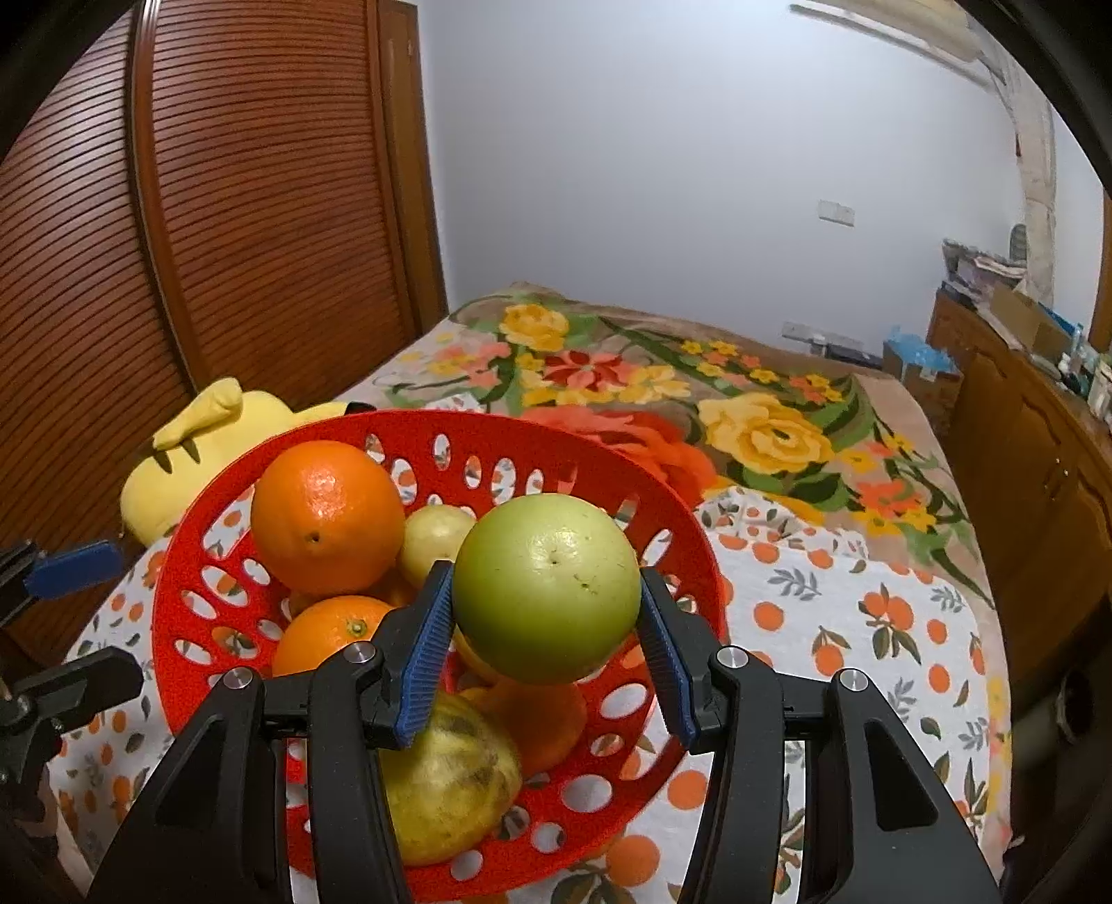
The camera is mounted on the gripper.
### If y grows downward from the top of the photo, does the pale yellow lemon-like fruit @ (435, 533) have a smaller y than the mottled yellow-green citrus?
Yes.

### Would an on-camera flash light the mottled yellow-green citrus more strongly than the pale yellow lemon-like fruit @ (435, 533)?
Yes.

